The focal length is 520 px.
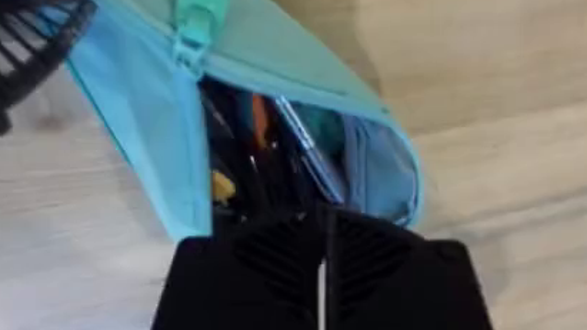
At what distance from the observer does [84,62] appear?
0.819 feet

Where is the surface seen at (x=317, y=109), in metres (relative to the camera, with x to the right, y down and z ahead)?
(0.014, -0.031, 0.290)

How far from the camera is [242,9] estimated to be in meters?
0.22

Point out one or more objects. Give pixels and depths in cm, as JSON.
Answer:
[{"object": "open bag", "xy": [162, 92], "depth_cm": 22.3}, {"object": "pens", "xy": [267, 156], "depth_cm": 28.9}]

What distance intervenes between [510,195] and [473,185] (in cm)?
3.8

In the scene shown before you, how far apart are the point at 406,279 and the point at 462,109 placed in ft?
0.79

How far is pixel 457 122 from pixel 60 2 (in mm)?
254

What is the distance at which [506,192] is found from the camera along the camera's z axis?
0.40m

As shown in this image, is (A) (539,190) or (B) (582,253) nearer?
(A) (539,190)

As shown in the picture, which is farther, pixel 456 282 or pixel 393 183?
pixel 393 183

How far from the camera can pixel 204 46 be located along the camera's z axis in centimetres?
19.2

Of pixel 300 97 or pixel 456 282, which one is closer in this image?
pixel 456 282

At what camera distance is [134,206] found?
326 millimetres

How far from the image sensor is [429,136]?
35.2 cm

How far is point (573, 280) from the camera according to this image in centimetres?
47.3

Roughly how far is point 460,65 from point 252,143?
0.15 meters

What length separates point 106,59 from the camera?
241mm

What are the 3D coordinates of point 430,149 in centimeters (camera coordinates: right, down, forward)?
(9.5, -1.1, 35.8)
